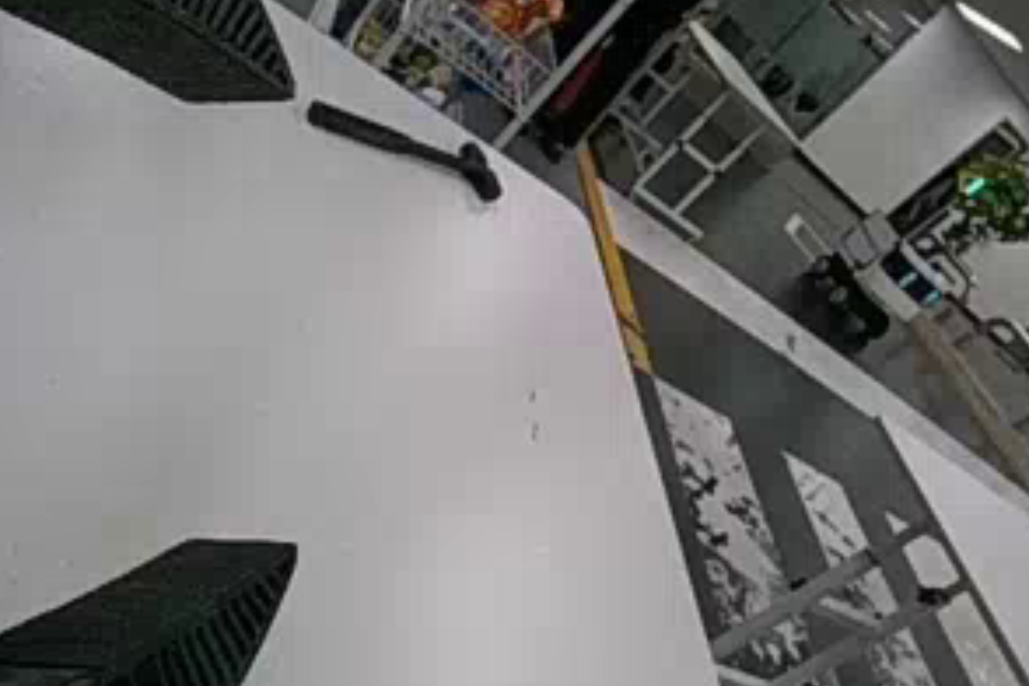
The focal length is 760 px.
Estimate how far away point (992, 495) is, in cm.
147.4
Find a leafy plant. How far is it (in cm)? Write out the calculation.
Pixel: (999, 218)
Endpoints: (979, 160), (995, 239)
Apparent size = √((995 − 979)² + (239 − 160)²) = 81 px
Actual size ≈ 82.3 cm
Distance from the camera = focal length × actual size ÷ apparent size = 760 × 82.3 ÷ 81 = 772.2 cm
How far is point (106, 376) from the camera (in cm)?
35.5
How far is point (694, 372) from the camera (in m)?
2.881
